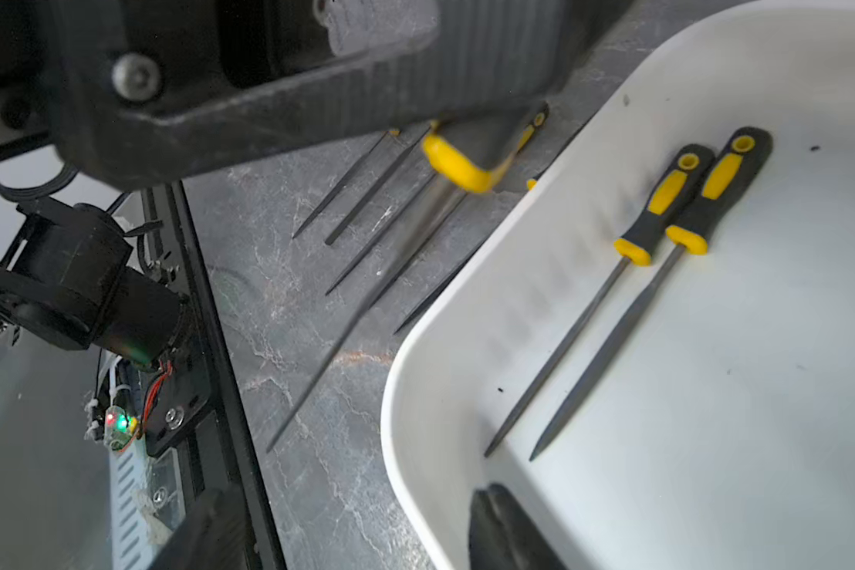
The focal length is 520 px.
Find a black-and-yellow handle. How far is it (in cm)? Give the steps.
Location: (747, 151)
Opposite edges: (682, 246), (759, 128)
Size in pixels = √((759 − 682)² + (246 − 128)²) = 141 px
Physical size ≈ 6.1 cm
Distance = focal length × physical size ÷ size in pixels = 520 × 6.1 ÷ 141 = 22.5 cm
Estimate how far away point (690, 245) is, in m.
0.234
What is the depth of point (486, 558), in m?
0.087
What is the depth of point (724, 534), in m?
0.185
